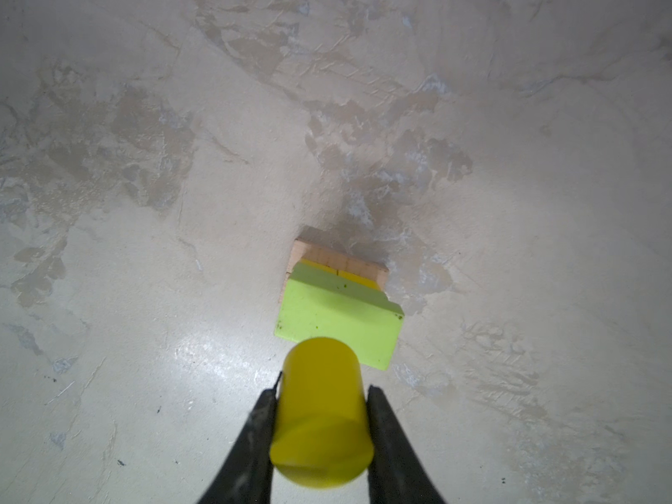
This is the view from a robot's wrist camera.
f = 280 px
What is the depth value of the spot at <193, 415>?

About 24.9 centimetres.

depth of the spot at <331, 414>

About 7.8 centimetres.

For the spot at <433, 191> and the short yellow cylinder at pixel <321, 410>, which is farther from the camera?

The spot at <433, 191>.

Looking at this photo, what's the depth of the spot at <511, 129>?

About 21.7 centimetres.

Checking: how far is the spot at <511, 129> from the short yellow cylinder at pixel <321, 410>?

About 22.9 centimetres.

